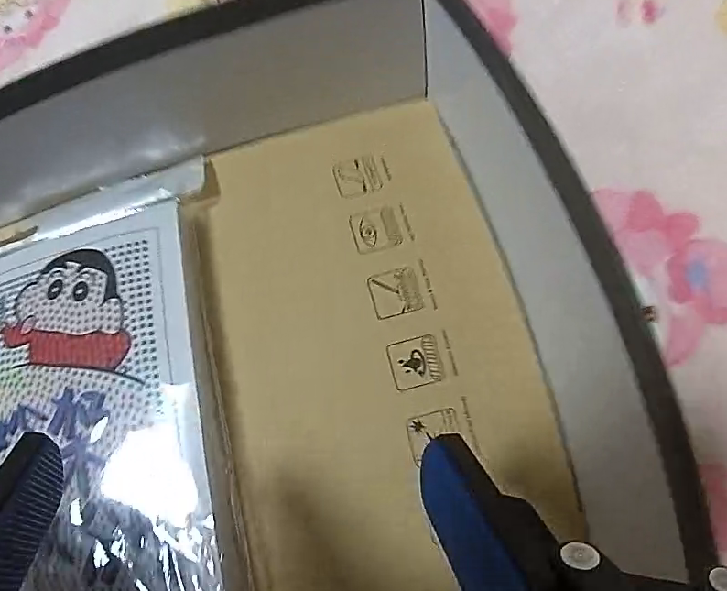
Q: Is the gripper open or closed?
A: Open
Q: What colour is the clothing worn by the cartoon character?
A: Red
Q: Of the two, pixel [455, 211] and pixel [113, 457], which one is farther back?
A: Pixel [455, 211].
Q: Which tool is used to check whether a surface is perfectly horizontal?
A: A spirit level
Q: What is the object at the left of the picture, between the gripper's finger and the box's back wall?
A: It is a flat, shiny plastic-wrapped item with a cartoon character printed on it.
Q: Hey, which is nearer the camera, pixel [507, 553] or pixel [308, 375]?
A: Pixel [507, 553].
